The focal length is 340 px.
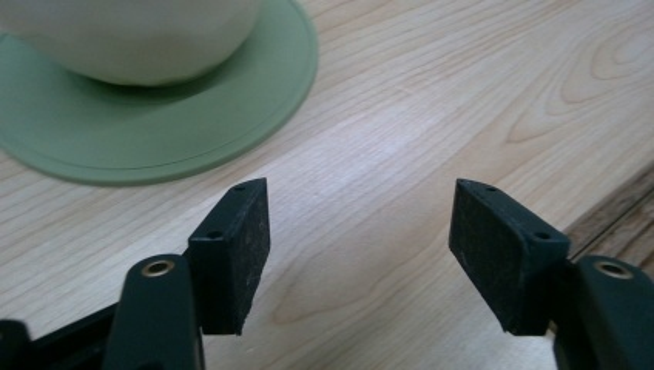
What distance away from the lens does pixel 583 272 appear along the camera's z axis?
62 mm

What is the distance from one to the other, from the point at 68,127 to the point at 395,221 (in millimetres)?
143

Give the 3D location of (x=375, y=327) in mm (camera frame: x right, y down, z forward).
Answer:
(16, 48, 112)

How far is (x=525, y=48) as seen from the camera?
0.19 m

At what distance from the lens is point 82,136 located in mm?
139

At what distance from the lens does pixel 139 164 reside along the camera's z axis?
0.14 m

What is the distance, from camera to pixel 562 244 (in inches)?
2.58

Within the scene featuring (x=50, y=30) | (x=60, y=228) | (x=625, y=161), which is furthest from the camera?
(x=625, y=161)

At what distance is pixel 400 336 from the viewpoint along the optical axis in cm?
11.1

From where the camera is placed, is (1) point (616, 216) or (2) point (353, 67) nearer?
(1) point (616, 216)

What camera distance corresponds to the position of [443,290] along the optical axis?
0.12 meters

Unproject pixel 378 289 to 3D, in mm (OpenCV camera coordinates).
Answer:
(18, 37, 118)

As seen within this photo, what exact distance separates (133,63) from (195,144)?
37mm

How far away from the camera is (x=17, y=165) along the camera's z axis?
0.14 meters

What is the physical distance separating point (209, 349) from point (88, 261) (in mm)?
55

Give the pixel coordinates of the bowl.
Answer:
(131, 34)

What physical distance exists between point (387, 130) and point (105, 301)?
0.422ft

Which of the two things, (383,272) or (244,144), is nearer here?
(383,272)

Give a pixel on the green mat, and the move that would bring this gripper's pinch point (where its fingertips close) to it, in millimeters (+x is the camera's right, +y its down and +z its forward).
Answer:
(162, 124), offset (-81, -34, 31)
